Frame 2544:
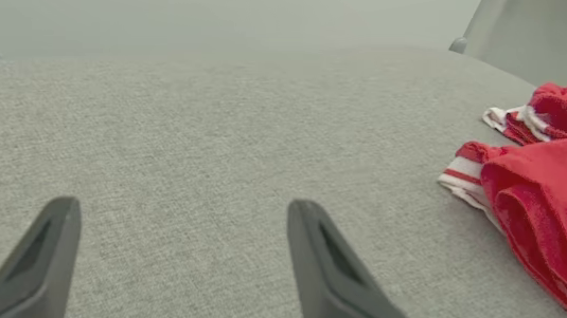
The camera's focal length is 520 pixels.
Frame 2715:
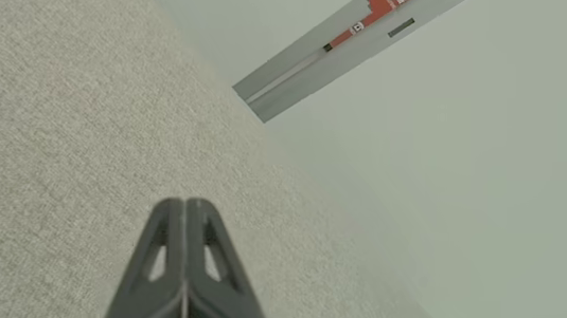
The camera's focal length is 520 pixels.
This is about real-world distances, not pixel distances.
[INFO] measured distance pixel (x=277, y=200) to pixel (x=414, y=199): 544 millimeters.
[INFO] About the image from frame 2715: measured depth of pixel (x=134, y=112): 284 millimeters.
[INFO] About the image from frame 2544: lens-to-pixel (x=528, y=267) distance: 272 millimeters.
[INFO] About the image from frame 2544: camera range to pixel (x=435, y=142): 366 millimeters.
